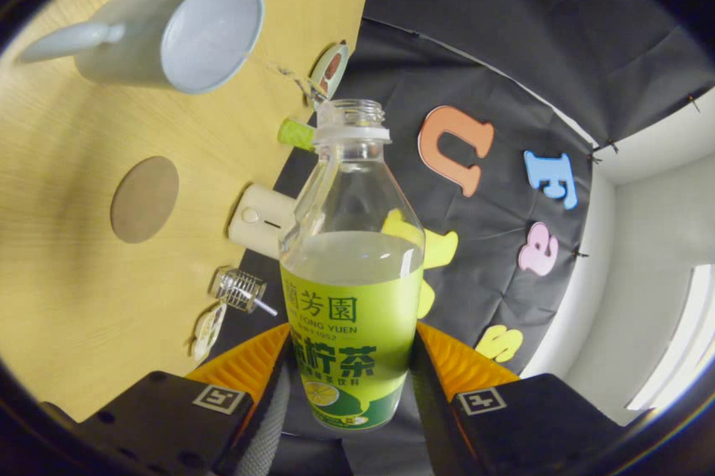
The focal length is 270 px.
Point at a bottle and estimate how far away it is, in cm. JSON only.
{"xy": [351, 260], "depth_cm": 9.0}
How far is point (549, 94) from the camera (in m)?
0.885
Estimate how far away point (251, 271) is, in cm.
76.0
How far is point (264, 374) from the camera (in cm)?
8.3
